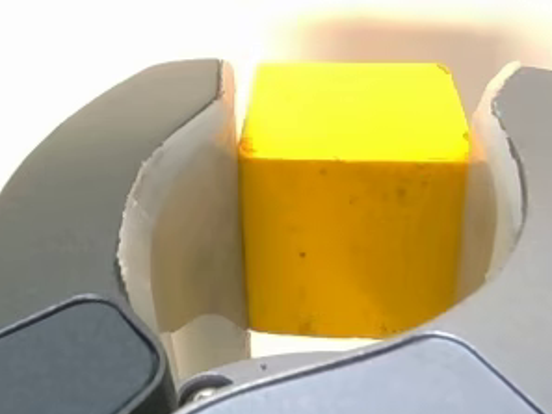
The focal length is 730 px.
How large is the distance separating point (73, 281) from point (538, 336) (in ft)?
0.15

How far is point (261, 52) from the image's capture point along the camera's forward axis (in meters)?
0.21

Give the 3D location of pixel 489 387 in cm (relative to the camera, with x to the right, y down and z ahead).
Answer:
(1.7, 1.5, 6.2)

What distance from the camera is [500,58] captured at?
197 millimetres

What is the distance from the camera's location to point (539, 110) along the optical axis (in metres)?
0.09

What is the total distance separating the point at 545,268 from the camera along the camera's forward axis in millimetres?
71

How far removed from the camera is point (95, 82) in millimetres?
220

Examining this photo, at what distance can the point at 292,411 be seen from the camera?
6.1 centimetres

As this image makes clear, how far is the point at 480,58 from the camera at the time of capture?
0.20 m

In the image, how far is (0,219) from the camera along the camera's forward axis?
86mm

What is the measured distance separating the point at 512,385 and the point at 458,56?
0.495ft

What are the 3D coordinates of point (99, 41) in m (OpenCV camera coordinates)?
(-0.053, -0.050, 0.213)

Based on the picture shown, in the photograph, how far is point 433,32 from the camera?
0.643 ft

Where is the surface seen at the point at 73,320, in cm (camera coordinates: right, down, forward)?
(-2.1, 1.1, 7.4)
